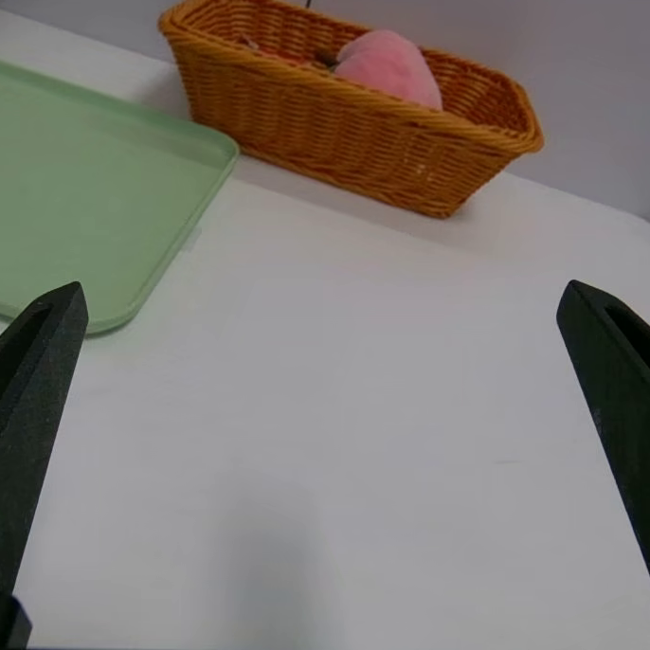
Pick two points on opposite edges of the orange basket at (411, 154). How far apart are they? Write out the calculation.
Real size ≈ 25.3 cm
Edge pixels: (172, 50), (514, 159)
Size in pixels = √((514 - 172)² + (159 - 50)²) = 359 px
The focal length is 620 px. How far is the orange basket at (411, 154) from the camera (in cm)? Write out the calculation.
Depth = focal length × real size / size in pixels = 620 × 25.3 / 359 = 43.7 cm
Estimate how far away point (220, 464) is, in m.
0.260
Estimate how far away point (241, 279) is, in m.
0.366
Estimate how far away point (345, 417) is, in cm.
29.8
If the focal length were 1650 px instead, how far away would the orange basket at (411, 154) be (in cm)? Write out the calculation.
Depth = focal length × real size / size in pixels = 1650 × 25.3 / 359 = 116.3 cm
